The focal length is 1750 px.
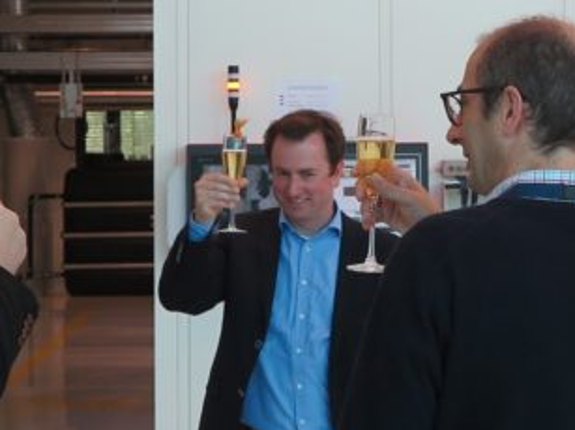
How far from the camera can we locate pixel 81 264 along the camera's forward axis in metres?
23.9

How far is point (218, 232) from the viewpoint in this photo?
4.57 m

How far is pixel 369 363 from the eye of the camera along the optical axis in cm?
229

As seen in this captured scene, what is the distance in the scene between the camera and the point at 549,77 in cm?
239

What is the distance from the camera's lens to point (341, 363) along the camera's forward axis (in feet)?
13.9

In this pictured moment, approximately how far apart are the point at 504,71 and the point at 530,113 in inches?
2.7

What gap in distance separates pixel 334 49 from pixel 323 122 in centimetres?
404

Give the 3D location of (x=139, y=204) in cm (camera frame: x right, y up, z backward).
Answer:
(-202, 14, -2391)

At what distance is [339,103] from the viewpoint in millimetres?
8357

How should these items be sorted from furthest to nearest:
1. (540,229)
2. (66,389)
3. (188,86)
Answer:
1. (66,389)
2. (188,86)
3. (540,229)

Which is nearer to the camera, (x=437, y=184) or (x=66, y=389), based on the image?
(x=437, y=184)

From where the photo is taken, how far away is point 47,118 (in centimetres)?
2537

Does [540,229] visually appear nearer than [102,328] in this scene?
Yes

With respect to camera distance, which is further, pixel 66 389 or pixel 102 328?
pixel 102 328

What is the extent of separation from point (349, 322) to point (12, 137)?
19830mm

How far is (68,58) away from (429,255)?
18.7 metres

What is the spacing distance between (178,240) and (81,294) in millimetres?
19864

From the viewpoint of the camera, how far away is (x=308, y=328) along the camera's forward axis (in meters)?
4.31

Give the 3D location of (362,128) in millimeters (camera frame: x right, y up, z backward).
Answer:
(167, 195, -3967)

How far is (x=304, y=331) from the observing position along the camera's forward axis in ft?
14.1

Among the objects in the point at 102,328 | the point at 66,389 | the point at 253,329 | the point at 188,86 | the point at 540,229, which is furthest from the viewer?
the point at 102,328

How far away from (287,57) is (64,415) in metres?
4.67

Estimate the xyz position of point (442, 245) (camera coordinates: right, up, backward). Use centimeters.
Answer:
(20, -4, -226)
